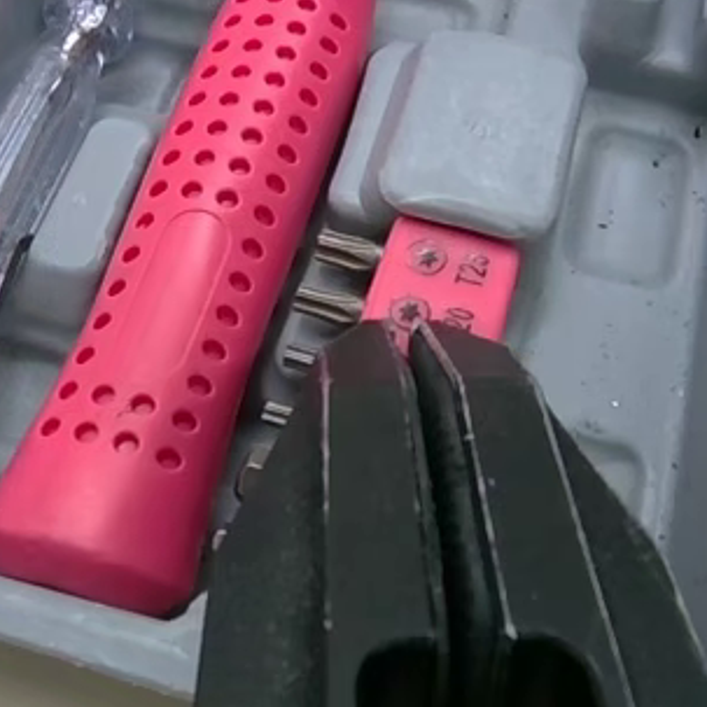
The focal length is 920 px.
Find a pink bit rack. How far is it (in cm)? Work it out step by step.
Location: (456, 281)
Edge pixels: (377, 266), (511, 295)
Apparent size = sqrt((511 - 377)^2 + (295 - 266)^2) = 137 px
Physical size: about 1.6 cm
Distance from the camera = focal length * physical size / apparent size = 920 * 1.6 / 137 = 10.7 cm
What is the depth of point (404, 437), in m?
0.07
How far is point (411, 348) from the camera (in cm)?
10.0
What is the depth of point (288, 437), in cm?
7.9
